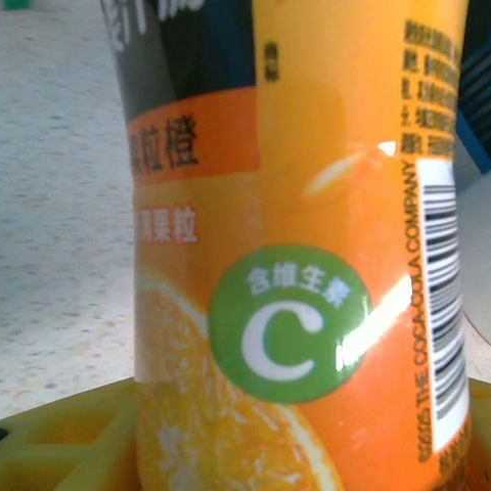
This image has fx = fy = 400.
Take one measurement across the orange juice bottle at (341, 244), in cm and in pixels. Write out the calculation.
Physical span ≈ 5.1 cm
Endpoints: (136, 246), (457, 243)
Apparent span = √((457 - 136)² + (246 - 243)²) = 321 px
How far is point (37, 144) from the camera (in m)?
0.26
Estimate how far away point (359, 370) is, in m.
0.05
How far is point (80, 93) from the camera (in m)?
0.29
